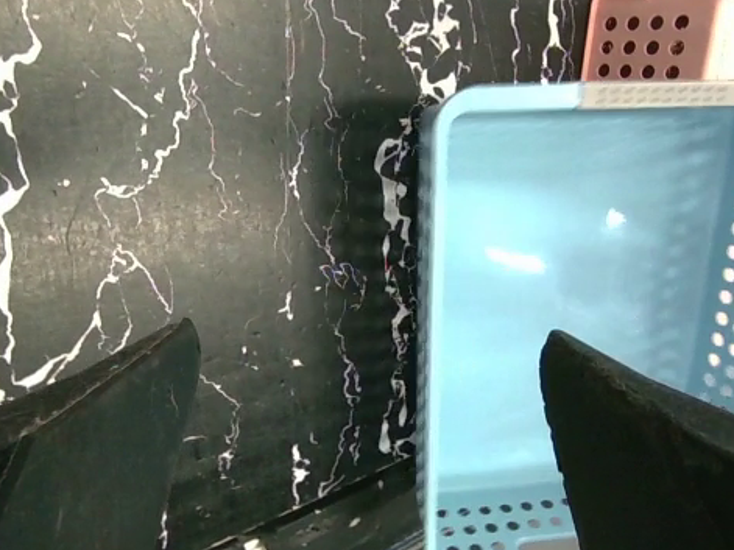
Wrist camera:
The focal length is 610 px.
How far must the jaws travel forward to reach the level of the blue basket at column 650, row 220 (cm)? Roughly 17.6 centimeters.
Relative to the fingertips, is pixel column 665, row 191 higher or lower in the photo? Pixel column 665, row 191 is higher in the photo.
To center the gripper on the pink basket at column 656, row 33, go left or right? It's right for the pink basket at column 656, row 33.
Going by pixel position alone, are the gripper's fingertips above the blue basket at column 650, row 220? No.
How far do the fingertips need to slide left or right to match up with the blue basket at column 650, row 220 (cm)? It's 16.9 centimeters right.
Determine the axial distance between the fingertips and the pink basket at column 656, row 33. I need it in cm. 27.0 centimeters ahead.
